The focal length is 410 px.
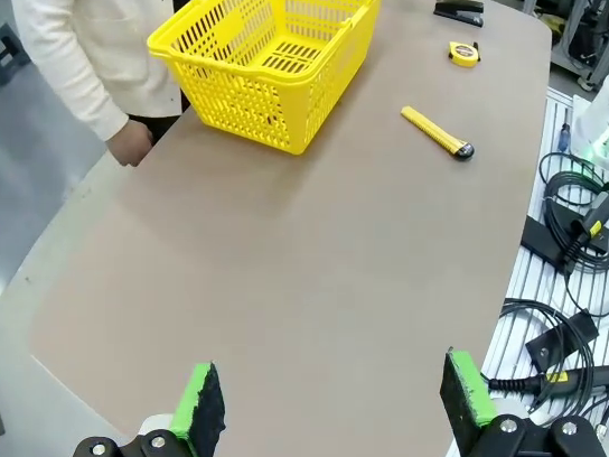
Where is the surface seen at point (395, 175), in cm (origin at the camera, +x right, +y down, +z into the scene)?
(13.7, -8.1, 59.6)

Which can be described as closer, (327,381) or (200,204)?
(327,381)

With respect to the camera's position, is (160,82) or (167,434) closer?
(167,434)

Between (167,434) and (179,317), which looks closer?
(167,434)

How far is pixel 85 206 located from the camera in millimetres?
1675

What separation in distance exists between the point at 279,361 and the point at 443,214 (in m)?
0.307

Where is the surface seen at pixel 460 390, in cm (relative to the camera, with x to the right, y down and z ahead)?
(5.2, 5.4, 12.1)

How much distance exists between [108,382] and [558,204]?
84.8 cm

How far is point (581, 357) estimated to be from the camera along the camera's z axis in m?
0.539

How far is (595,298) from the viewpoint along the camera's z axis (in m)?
0.622

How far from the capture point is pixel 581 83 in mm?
1974

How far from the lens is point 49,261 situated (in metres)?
1.544

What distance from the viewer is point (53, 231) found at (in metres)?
1.621

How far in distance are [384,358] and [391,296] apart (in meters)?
0.082

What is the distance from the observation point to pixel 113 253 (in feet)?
1.825

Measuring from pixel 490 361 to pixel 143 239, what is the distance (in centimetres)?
57.6

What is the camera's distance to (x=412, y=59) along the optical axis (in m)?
0.733

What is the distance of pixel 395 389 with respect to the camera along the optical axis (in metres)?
0.448

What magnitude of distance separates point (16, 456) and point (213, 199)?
1.471 m

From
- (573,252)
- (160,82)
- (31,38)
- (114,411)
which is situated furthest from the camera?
(160,82)

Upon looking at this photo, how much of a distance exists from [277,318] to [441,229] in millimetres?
259

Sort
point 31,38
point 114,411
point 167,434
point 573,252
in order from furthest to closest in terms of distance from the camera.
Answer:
point 573,252, point 31,38, point 114,411, point 167,434

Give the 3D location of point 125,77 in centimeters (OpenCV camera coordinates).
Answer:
(-33.7, -28.5, 67.9)
